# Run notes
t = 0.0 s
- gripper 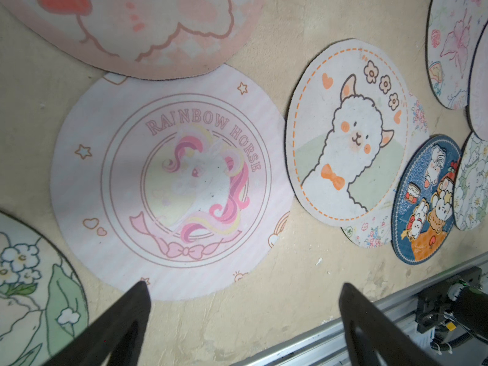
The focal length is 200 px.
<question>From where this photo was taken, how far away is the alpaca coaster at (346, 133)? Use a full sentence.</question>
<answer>The range from the camera to the alpaca coaster at (346, 133) is 0.207 m.</answer>
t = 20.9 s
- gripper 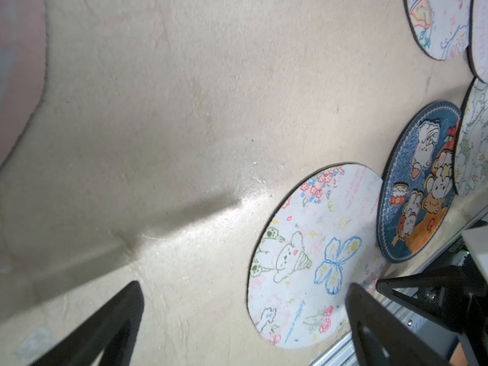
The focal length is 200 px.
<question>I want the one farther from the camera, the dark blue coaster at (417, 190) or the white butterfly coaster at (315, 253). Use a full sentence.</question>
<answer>Ranking the dark blue coaster at (417, 190) and the white butterfly coaster at (315, 253) by depth, the farther comes out as the dark blue coaster.</answer>
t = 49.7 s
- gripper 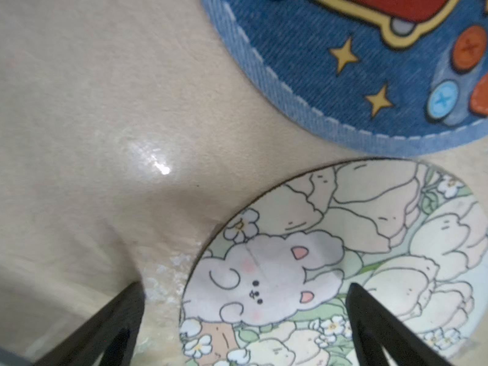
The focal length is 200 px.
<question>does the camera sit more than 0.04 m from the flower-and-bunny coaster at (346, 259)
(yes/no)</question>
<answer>yes</answer>
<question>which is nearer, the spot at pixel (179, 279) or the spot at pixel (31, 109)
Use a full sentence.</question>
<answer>The spot at pixel (179, 279) and the spot at pixel (31, 109) differ in depth, and the closer of them is the spot at pixel (31, 109).</answer>
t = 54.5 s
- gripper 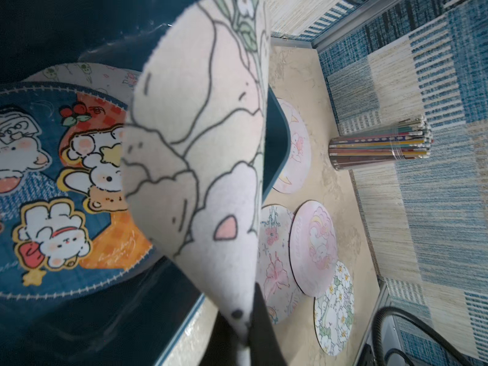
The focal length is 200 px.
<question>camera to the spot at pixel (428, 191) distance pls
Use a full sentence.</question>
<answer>The camera sees the spot at pixel (428, 191) at a depth of 0.498 m.</answer>
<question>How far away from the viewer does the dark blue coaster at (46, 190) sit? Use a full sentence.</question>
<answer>Along the camera's viewing axis, the dark blue coaster at (46, 190) is 0.178 m out.</answer>
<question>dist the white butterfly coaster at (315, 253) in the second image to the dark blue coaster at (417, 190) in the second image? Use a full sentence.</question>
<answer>As the crow flies, the white butterfly coaster at (315, 253) in the second image to the dark blue coaster at (417, 190) in the second image is 0.146 m.</answer>
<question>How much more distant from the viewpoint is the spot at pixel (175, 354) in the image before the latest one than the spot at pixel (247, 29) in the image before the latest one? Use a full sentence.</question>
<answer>The spot at pixel (175, 354) in the image before the latest one sits deeper in the scene than the spot at pixel (247, 29) in the image before the latest one, by 0.048 m.</answer>
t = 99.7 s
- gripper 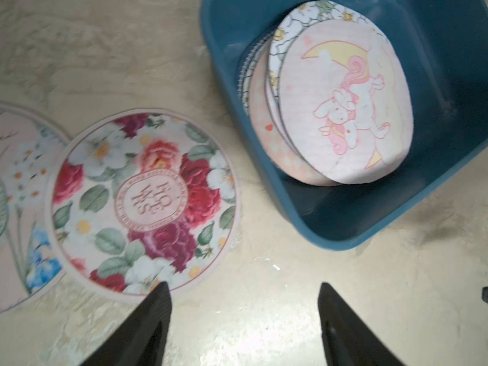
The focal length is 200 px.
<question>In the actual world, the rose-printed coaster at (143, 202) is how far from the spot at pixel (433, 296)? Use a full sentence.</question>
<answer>The Euclidean distance from the rose-printed coaster at (143, 202) to the spot at pixel (433, 296) measures 0.375 m.</answer>
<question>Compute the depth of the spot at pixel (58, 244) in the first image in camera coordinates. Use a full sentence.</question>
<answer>The spot at pixel (58, 244) in the first image appears at a camera distance of 0.136 m.</answer>
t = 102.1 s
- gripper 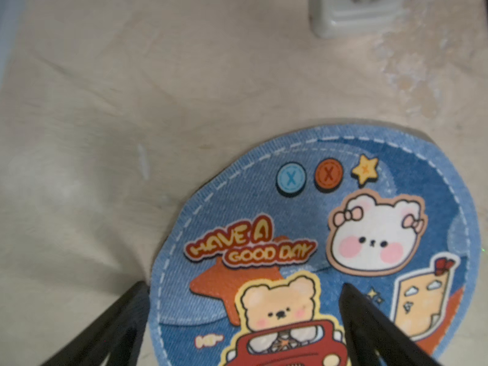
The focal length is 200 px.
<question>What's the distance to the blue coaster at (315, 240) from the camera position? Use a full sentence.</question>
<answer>The blue coaster at (315, 240) is at a depth of 0.090 m.</answer>
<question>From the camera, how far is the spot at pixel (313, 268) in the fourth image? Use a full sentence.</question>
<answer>The spot at pixel (313, 268) in the fourth image is at a depth of 0.410 m.</answer>
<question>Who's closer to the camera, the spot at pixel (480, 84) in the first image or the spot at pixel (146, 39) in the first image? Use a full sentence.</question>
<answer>Between the spot at pixel (480, 84) in the first image and the spot at pixel (146, 39) in the first image, the one closer to the camera is the spot at pixel (146, 39) in the first image.</answer>
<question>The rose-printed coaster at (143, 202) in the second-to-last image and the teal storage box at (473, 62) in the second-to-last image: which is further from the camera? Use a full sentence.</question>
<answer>Measured from the camera, the farther of the rose-printed coaster at (143, 202) in the second-to-last image and the teal storage box at (473, 62) in the second-to-last image is the teal storage box.</answer>
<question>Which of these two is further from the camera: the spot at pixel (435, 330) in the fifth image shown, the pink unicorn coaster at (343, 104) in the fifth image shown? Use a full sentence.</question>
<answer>Looking at the spot at pixel (435, 330) in the fifth image shown and the pink unicorn coaster at (343, 104) in the fifth image shown, the one further back is the spot at pixel (435, 330) in the fifth image shown.</answer>
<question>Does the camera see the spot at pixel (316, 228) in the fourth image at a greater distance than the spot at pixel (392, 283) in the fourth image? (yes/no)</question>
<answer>no</answer>
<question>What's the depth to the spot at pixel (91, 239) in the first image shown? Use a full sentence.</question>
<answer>The spot at pixel (91, 239) in the first image shown has a depth from the camera of 0.142 m.</answer>
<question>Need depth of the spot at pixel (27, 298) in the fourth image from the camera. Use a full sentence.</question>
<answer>From the lens, the spot at pixel (27, 298) in the fourth image is about 0.171 m away.</answer>
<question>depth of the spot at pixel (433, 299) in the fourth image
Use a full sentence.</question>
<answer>The picture puts the spot at pixel (433, 299) in the fourth image at a depth of 0.569 m.</answer>
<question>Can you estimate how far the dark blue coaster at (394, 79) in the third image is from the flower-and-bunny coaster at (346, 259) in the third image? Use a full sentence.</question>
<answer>The actual distance between the flower-and-bunny coaster at (346, 259) in the third image and the dark blue coaster at (394, 79) in the third image is close to 0.071 m.</answer>
